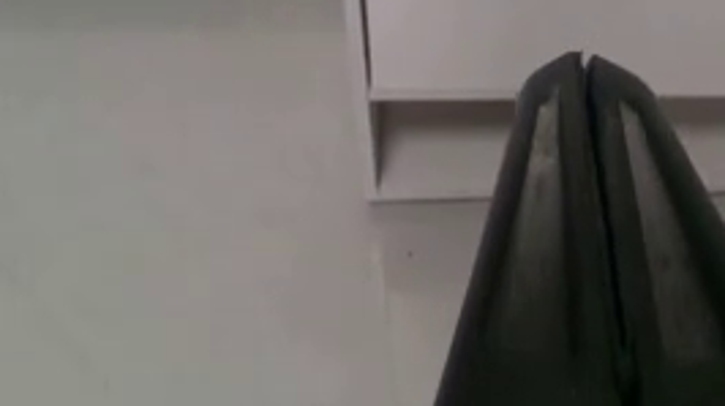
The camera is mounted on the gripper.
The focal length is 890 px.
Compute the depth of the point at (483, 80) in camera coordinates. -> About 52.0 centimeters
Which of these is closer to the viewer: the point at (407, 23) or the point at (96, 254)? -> The point at (407, 23)
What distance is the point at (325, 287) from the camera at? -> About 60.8 centimeters
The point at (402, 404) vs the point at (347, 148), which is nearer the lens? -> The point at (402, 404)
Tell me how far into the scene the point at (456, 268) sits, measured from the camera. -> About 61.2 centimeters
